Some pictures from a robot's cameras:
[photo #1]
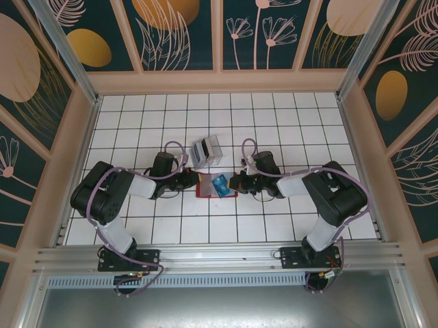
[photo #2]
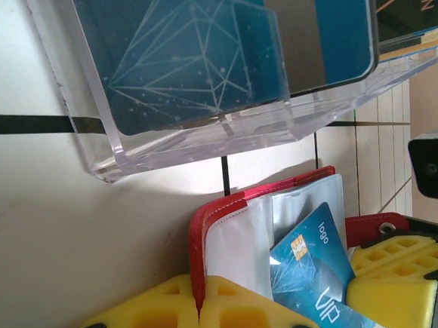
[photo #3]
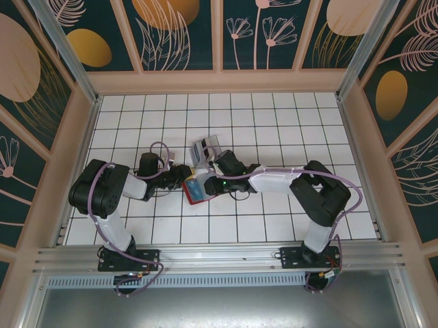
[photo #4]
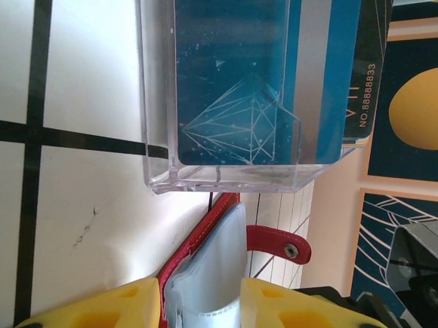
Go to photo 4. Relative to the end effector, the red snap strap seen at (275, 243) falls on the right.
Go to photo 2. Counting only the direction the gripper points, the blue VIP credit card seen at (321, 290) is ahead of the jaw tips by 4.3 cm.
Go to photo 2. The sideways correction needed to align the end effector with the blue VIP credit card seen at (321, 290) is 6.3 cm right.
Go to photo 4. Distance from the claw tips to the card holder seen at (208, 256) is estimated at 4.6 cm.
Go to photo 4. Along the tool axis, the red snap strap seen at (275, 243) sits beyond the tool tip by 8.4 cm.
